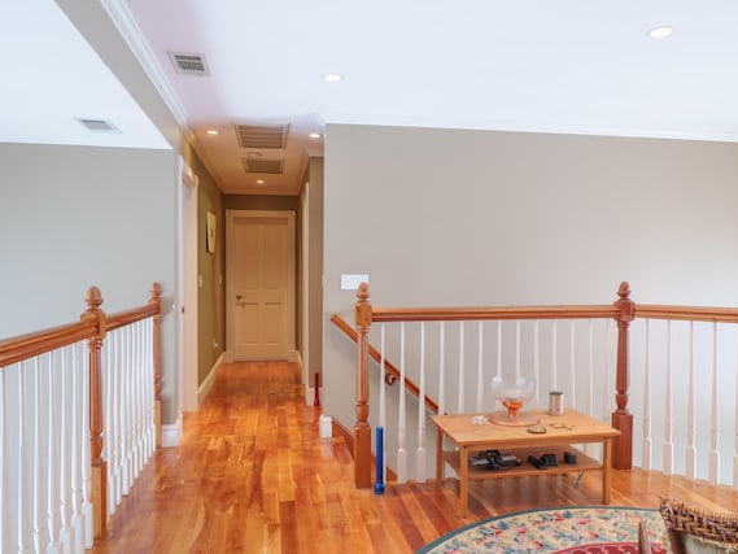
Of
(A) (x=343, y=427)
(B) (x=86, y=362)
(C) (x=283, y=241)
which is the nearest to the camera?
(B) (x=86, y=362)

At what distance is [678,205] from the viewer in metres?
4.35

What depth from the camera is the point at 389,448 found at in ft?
12.9

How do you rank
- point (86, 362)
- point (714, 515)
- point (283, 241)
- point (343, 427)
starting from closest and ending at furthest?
point (714, 515)
point (86, 362)
point (343, 427)
point (283, 241)

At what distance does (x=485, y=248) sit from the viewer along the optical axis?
13.4ft

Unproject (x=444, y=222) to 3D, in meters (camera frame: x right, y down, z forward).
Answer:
(0.60, -0.43, 4.02)

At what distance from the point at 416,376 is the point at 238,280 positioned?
13.4 feet

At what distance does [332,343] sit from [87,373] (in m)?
1.85

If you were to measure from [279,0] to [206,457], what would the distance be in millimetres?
2729

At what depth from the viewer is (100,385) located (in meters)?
2.34

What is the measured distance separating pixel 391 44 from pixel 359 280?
5.73ft

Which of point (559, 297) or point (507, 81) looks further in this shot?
point (559, 297)

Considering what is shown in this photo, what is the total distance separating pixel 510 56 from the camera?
2.83 m

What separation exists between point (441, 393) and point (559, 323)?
178 centimetres

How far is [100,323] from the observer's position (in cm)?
231

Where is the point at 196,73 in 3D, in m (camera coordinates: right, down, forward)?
(-1.04, -1.22, 3.05)

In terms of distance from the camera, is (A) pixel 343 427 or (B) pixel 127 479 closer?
(B) pixel 127 479

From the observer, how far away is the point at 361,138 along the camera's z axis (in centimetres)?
389

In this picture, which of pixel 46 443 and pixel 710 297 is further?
pixel 710 297

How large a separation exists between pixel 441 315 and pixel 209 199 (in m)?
3.72

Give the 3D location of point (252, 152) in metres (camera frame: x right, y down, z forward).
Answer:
(-1.14, -1.21, 4.94)

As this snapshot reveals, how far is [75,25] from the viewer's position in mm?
1852

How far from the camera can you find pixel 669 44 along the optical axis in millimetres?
2666
